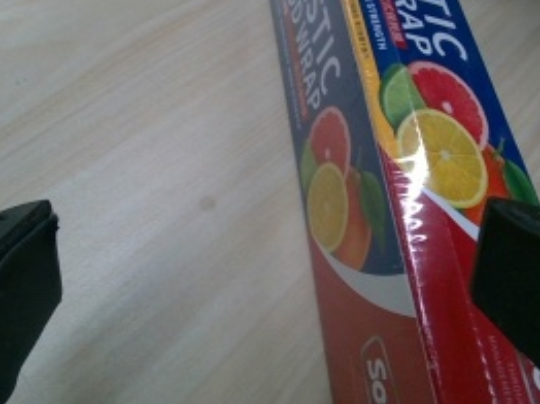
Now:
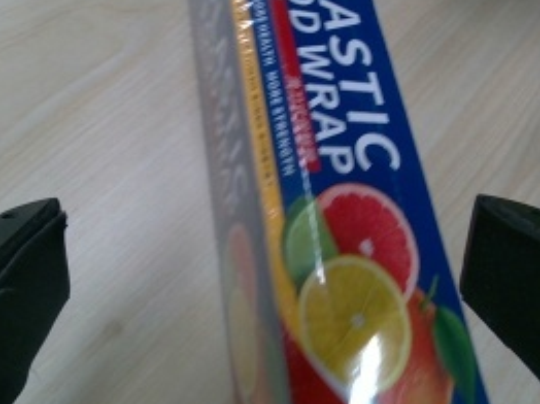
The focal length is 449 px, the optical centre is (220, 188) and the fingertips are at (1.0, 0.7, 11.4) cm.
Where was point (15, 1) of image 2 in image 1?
out of view
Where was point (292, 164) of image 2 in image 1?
[384, 42]
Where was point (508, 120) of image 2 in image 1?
[532, 85]
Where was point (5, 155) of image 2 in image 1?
[102, 64]
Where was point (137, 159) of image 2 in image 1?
[224, 74]
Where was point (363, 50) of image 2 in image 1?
out of view
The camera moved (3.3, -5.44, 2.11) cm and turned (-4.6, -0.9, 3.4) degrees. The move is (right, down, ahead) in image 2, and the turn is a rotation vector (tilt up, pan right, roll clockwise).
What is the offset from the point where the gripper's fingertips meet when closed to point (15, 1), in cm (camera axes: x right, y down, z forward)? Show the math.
In image 1: out of view, so can't triangulate
Depth by eye ≈ 18.5 cm
Right of the camera = (x − centre x) × depth / focal length = (15 − 220) × 18.5 / 449 = -8.4 cm
Down from the camera = (y − centre y) × depth / focal length = (1 − 188) × 18.5 / 449 = -7.7 cm
From the fingertips = (right, down, depth) − fingertips = (-8.4, -7.7, 18.5) − (1.0, 0.7, 11.4) = (-9.4, -8.4, 7.1) cm
Between the fingers? no
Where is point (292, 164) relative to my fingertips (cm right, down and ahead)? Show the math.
In image 1: (384, 42)
Lens distortion: small
Without the rotation = (384, 42) rotated by (4.6, 0.9, -3.4) degrees = (387, -10)
Parallax in y = -10 − 164 = -174 px
Pixels from centre = -10 − 188 = -198 px
Depth = (focal length × move down − pixels from centre × move ahead) / parallax = (449 × (-5.44) − (-198) × 2.11) / (-174) = (-2442.56 − (-417.78)) / (-174) = -2024.78 / (-174) = 11.6 cm
Right of the camera = (x − centre x) × depth / focal length = (292 − 220) × 11.6 / 449 = 1.9 cm
Down from the camera = (y − centre y) × depth / focal length = (164 − 188) × 11.6 / 449 = -0.6 cm
From the fingertips = (right, down, depth) − fingertips = (1.9, -0.6, 11.6) − (1.0, 0.7, 11.4) = (0.9, -1.3, 0.2) cm
Between the fingers? maybe
